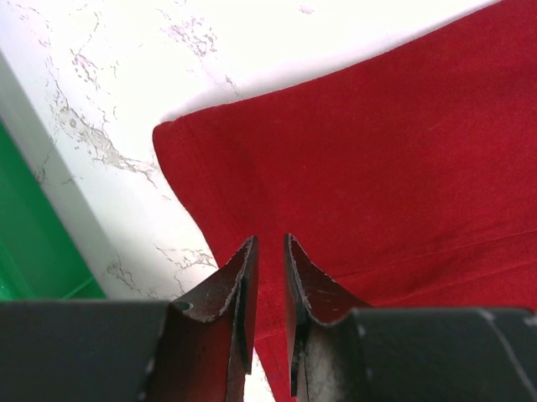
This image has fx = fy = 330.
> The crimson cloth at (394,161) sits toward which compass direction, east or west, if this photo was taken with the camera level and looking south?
west
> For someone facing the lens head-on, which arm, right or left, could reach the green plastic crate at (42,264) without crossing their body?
right
